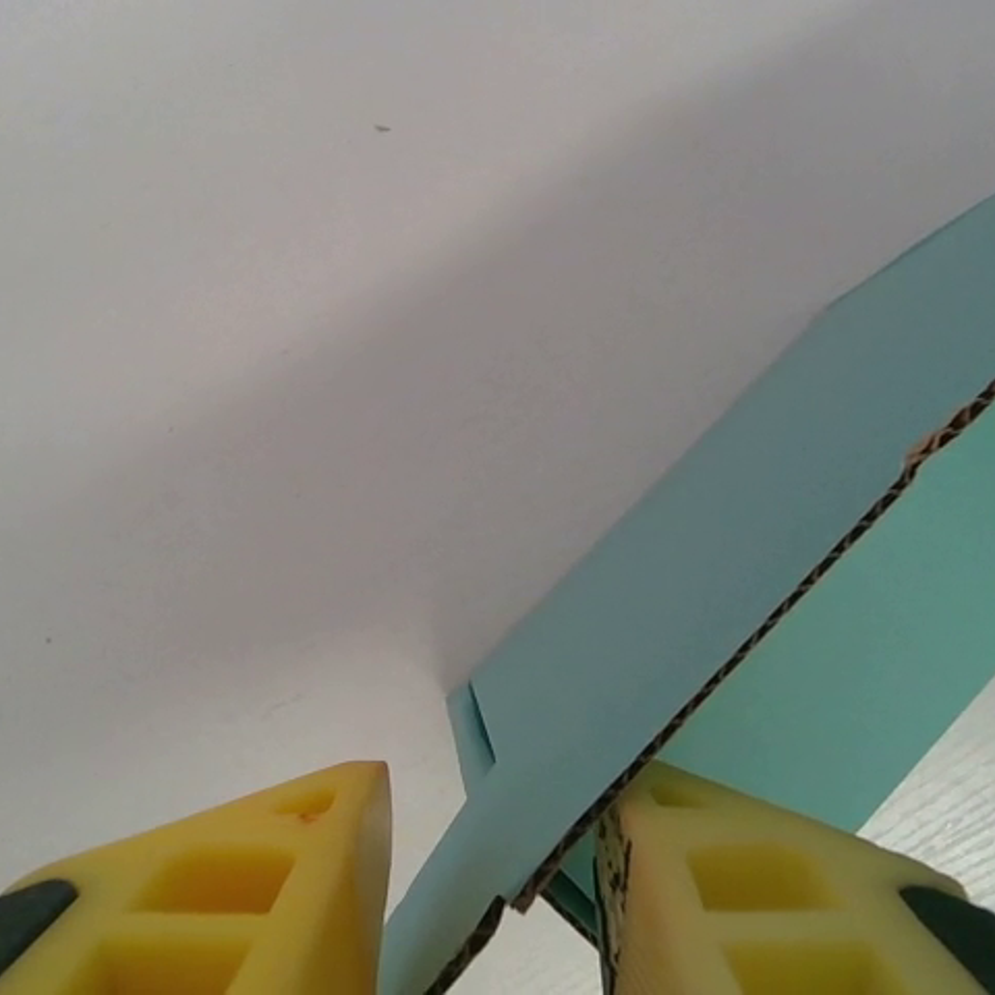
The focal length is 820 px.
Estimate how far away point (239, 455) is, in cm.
22.6
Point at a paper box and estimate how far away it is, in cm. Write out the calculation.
Pixel: (894, 602)
Edges: (680, 465), (947, 725)
Size in pixels = √((947 − 680)² + (725 − 465)²) = 373 px
Actual size ≈ 9.8 cm
Depth = focal length × actual size / size in pixels = 820 × 9.8 / 373 = 21.5 cm
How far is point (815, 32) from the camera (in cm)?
24.3
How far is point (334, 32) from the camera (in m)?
0.246
